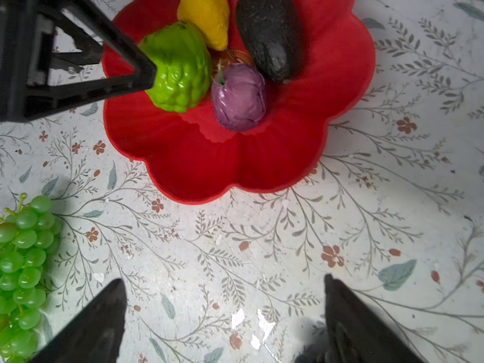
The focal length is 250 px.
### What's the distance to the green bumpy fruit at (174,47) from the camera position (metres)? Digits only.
0.219

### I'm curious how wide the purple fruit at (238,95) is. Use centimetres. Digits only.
4.9

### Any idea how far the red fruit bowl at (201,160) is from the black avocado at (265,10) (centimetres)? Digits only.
14.0

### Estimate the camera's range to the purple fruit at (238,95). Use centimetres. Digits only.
21.4

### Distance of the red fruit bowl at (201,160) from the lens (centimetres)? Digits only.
25.0

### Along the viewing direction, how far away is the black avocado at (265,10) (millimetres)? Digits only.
215

